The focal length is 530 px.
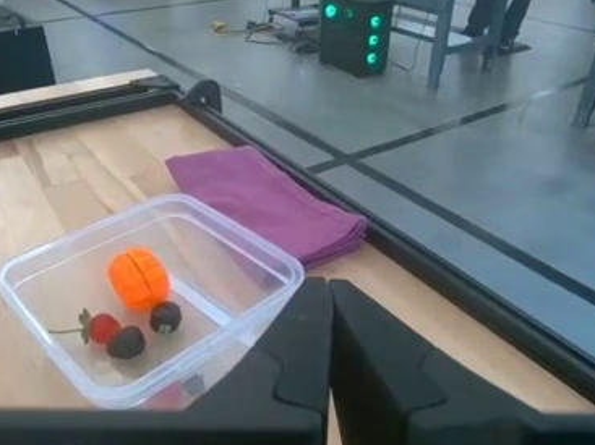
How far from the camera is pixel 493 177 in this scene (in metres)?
2.467

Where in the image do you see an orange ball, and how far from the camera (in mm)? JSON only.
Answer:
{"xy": [138, 275], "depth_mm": 405}

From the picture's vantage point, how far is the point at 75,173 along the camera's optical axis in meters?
0.626

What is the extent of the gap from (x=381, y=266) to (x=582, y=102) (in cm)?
299.6

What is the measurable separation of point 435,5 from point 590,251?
73.37 inches

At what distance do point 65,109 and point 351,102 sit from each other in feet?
8.446

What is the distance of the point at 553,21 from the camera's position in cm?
486.7

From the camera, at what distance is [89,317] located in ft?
1.304

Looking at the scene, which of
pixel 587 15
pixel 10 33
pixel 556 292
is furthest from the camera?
pixel 587 15

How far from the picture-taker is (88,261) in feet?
1.345

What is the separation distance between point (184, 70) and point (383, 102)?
1.392 metres

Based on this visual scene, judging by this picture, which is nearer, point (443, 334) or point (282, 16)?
point (443, 334)

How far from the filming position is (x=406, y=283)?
1.548 feet

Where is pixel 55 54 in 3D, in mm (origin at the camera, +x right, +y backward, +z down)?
(-1785, -3793, -1245)

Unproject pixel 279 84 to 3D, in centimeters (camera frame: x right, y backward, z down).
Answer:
(-11.8, -338.9, -89.1)

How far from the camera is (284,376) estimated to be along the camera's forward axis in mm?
65

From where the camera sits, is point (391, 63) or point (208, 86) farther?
point (391, 63)

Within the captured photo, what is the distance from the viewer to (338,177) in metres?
2.416
